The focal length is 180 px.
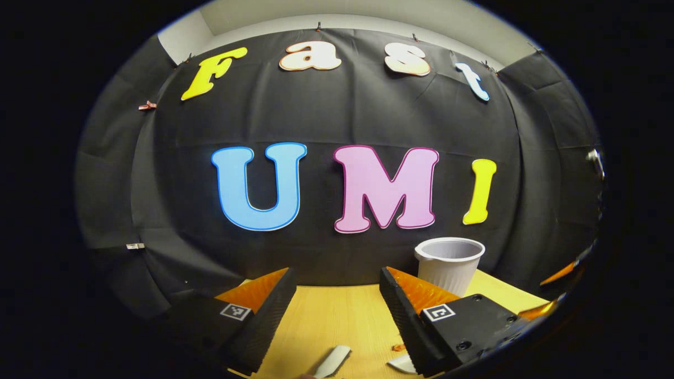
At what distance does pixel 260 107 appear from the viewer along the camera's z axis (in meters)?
0.487

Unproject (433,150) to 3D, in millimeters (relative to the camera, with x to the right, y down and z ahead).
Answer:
(325, -148, 525)

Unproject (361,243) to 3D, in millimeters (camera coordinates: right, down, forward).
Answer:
(84, 205, 571)

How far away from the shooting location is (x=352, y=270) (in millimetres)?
587

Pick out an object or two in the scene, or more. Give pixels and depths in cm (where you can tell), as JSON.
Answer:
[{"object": "tabletop", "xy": [336, 320], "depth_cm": 42.0}, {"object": "orange scrap", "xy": [398, 347]}, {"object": "cloth wall", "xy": [503, 246]}]

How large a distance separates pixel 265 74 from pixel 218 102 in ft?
0.680

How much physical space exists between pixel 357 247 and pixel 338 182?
0.845 feet

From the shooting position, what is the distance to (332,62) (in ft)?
1.555

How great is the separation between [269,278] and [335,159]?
44.0 cm

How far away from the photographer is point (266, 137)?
502 mm

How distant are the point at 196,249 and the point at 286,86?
794mm

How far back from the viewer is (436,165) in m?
0.535

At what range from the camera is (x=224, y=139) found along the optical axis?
49.2cm

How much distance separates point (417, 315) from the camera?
67 mm

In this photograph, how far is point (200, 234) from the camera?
0.526 m
